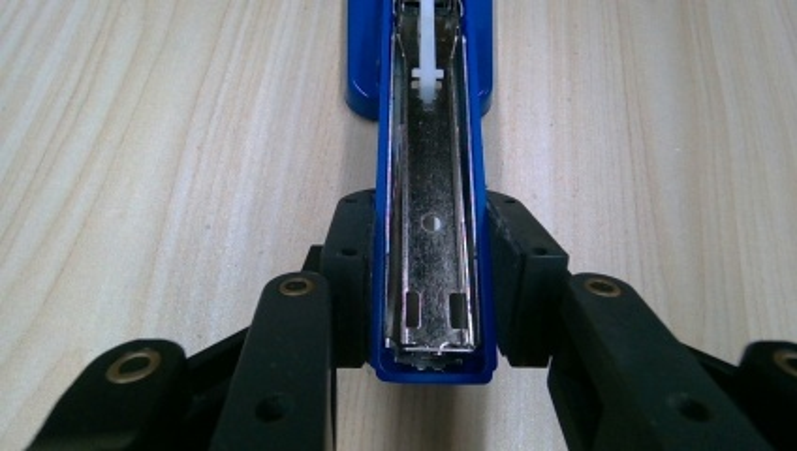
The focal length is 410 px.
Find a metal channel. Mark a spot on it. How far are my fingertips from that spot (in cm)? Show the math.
Where the fingertips would meet: pixel (435, 232), depth ≈ 11.2 cm
Metal channel: pixel (433, 284), depth ≈ 8.5 cm
Ahead = object depth - fingertip depth = 8.5 - 11.2 = -2.7 cm
Right of the fingertips ≈ -0.3 cm
Down from the fingertips ≈ 1.0 cm
Total distance = √(ahead² + right² + down²) = √((-2.7)² + (-0.3)² + 1.0²) = 2.9 cm
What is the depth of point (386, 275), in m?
0.09
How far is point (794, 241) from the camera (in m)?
0.13
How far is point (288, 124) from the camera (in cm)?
13.9
